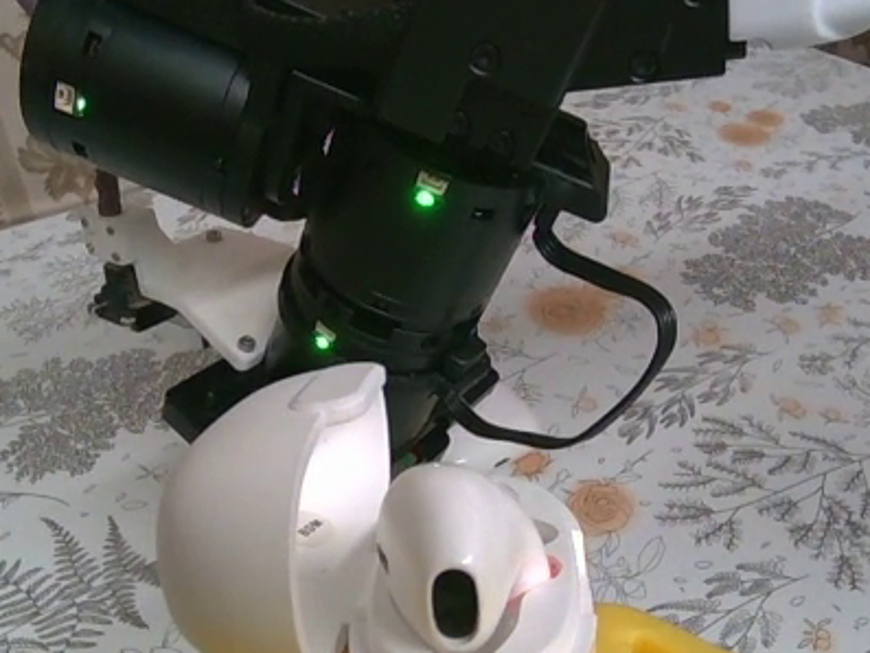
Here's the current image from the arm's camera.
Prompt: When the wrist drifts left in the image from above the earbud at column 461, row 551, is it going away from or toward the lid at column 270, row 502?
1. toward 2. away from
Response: 1.

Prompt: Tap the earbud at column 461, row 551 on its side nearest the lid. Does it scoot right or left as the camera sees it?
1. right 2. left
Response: 1.

